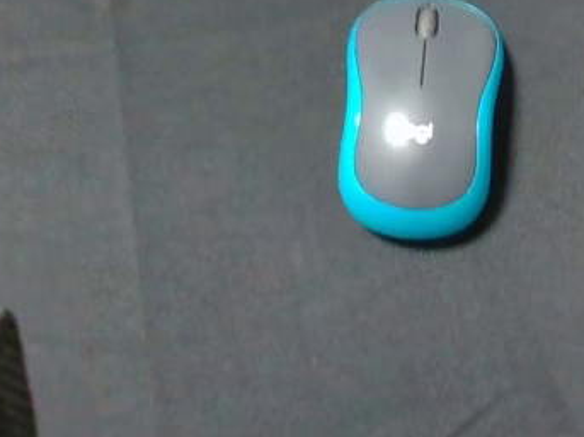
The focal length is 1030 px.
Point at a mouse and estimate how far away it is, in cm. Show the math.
Location: (426, 51)
Opposite edges: (345, 109), (492, 125)
Span in the image = √((492 - 345)² + (125 - 109)²) = 148 px
Physical span ≈ 5.1 cm
Depth = focal length × physical span / span in the image = 1030 × 5.1 / 148 = 35.5 cm
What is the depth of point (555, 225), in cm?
37.6
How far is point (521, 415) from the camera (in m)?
0.35
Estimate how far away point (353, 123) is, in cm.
35.3
